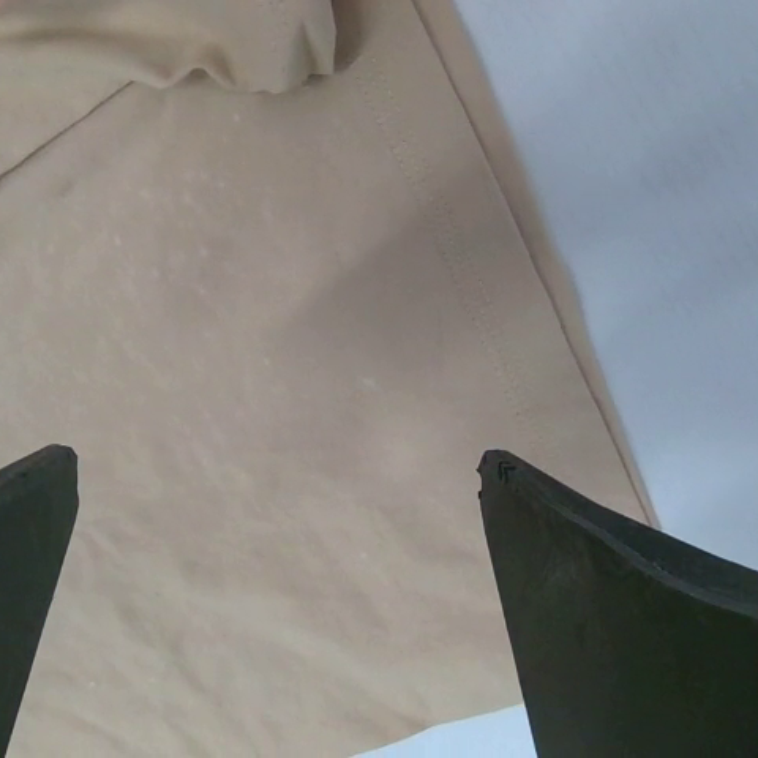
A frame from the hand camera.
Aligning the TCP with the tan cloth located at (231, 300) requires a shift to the left.
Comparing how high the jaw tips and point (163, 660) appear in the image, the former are higher.
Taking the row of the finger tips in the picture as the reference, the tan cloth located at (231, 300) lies above it.
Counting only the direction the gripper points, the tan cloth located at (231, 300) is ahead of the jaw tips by 8 cm.
